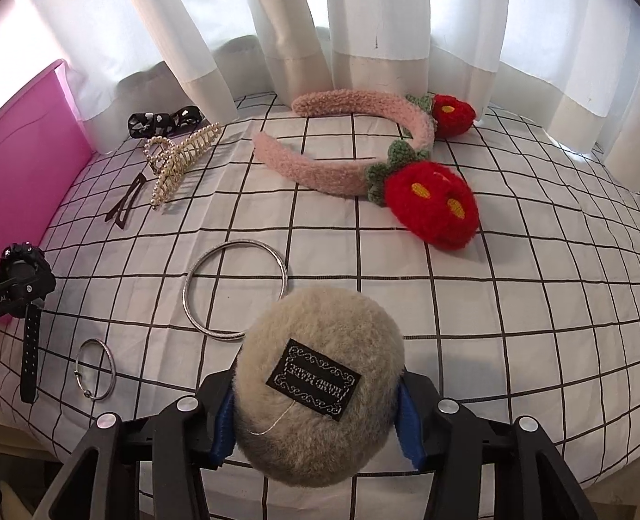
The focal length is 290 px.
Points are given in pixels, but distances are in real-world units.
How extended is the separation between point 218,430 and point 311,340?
0.039 meters

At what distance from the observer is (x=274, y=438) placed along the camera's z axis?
0.072 metres

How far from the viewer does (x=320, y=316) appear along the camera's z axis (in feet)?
0.291

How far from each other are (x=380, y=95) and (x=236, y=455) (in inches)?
12.72

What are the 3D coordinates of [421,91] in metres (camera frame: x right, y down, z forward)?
(0.106, -0.179, 0.248)

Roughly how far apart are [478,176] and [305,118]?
185 millimetres

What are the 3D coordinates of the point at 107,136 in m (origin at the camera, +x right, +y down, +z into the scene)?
(-0.309, -0.192, 0.304)

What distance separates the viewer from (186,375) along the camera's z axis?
15.1 cm

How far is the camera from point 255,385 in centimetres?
7.9

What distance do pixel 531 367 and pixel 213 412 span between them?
179 mm

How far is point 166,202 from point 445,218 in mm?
232

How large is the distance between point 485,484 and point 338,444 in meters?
0.116

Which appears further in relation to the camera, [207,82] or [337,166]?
[207,82]

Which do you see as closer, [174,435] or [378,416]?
[174,435]

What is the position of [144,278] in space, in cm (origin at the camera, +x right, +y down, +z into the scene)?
(-13.6, 1.2, 19.1)

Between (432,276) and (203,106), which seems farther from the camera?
(203,106)

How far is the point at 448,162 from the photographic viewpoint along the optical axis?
0.758ft

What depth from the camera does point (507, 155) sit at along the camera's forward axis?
0.237 metres

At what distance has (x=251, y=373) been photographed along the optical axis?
8.1cm

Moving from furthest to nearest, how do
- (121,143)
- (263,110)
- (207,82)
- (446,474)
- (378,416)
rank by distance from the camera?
(121,143), (263,110), (207,82), (378,416), (446,474)

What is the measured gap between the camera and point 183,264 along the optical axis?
194mm

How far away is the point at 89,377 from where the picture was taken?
150mm

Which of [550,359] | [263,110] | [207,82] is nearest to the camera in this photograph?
[550,359]
